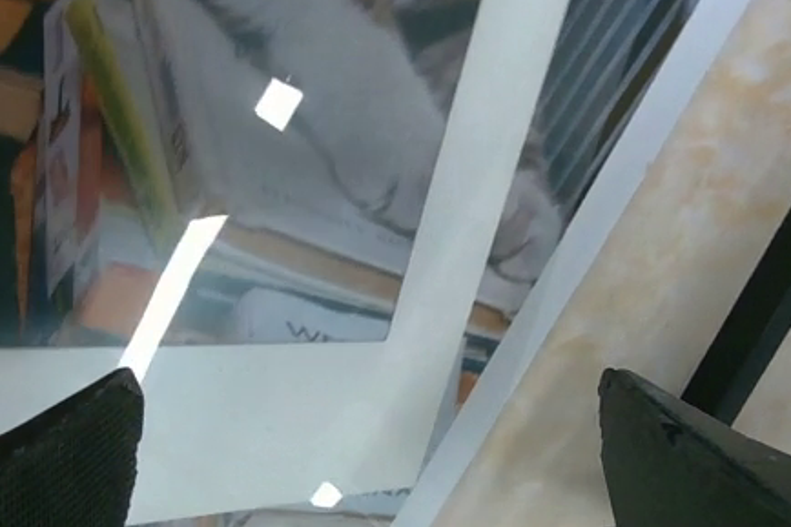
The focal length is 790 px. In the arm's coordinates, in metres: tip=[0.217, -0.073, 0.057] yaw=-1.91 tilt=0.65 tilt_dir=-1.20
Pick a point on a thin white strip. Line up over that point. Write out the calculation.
Thin white strip: at (666, 90)
Where the gripper would land: (274, 294)
Offset right in the picture ≈ 0.119 m
Offset up in the picture ≈ 0.037 m
Picture right, in the arm's axes = (cos(yaw), sin(yaw)) = (cos(-1.91), sin(-1.91)) = (-0.333, -0.943)
Picture up, in the arm's axes = (-sin(yaw), cos(yaw)) = (0.943, -0.333)
Move = offset right × picture right + offset up × picture up = 0.119 × (-0.333, -0.943) + 0.037 × (0.943, -0.333) = (-0.005, -0.125) m
Target = tip + move = (0.217, -0.073) + (-0.005, -0.125) = (0.212, -0.198) m
Distance to move = √((-0.005)² + (-0.125)²) = 0.125 m
Lined up already (within 0.02 m)? 0.125 ≥ 0.02, so no
